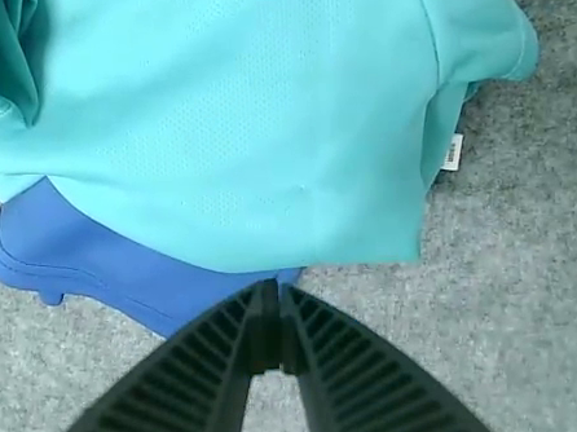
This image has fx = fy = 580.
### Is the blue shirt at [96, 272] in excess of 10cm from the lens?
Yes

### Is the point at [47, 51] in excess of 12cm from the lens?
Yes

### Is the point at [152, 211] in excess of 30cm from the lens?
No

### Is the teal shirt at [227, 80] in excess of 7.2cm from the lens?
Yes

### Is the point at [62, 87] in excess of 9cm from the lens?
Yes

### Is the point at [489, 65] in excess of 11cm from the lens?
Yes

